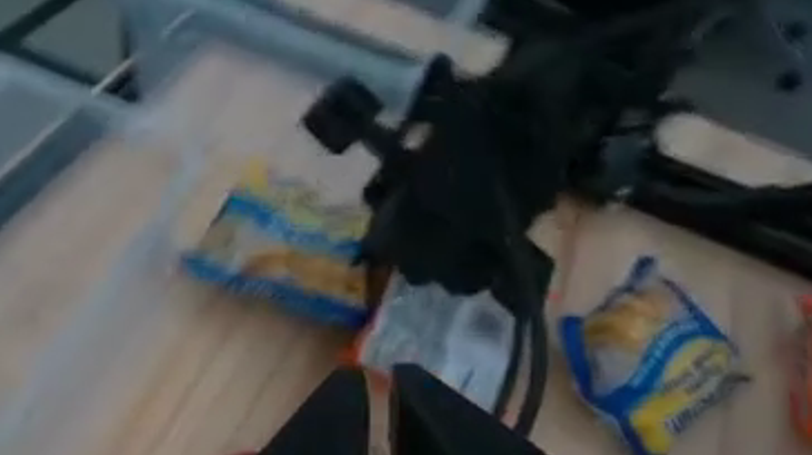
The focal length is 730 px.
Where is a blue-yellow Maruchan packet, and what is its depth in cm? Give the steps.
Position in the image: (656, 369)
Edge pixels: (596, 306), (697, 413)
Apparent span = √((697 − 596)² + (413 − 306)²) = 147 px
Real span ≈ 9.6 cm
Distance = focal length × real span / apparent span = 730 × 9.6 / 147 = 47.7 cm
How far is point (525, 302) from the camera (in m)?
0.414
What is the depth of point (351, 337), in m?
0.505
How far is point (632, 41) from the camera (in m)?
0.328
